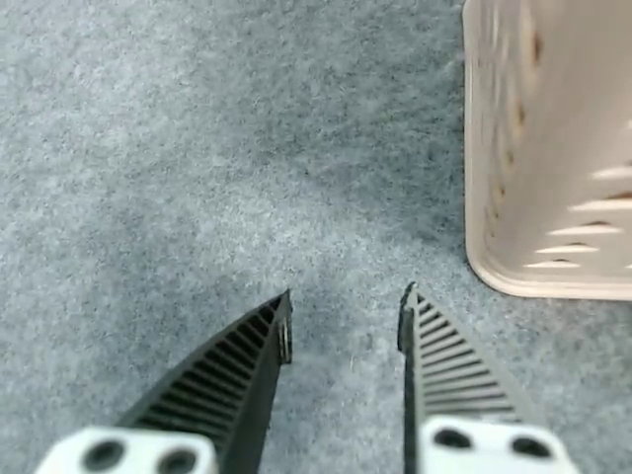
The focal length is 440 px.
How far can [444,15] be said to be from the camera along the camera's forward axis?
0.197m

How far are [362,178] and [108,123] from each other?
0.140 meters

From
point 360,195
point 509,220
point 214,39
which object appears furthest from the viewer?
point 214,39

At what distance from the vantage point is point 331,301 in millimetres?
167

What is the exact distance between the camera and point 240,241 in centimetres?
18.7

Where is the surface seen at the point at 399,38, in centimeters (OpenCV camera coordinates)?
(3.8, -8.9, 20.0)

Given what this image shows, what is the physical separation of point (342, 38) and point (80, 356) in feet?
0.600

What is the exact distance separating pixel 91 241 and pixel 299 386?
0.122m

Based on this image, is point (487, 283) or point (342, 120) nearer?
point (487, 283)

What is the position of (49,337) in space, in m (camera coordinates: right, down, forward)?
(-0.117, 0.044, 0.197)

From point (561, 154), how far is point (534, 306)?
0.087 metres

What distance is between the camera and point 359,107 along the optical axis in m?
0.193

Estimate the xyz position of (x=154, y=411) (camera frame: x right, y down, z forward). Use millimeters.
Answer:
(-29, 32, 82)

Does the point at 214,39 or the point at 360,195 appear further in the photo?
the point at 214,39

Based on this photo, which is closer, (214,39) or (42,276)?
(42,276)

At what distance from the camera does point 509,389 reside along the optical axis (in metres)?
0.084

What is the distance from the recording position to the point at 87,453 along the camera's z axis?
71 millimetres

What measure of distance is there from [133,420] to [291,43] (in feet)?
0.612

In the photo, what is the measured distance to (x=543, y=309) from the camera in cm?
14.7

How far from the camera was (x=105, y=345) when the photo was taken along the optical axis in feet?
0.617

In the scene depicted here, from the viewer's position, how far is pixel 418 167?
0.580ft

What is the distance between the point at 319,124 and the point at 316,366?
102 mm

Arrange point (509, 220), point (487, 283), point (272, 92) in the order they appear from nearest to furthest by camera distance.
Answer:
1. point (509, 220)
2. point (487, 283)
3. point (272, 92)
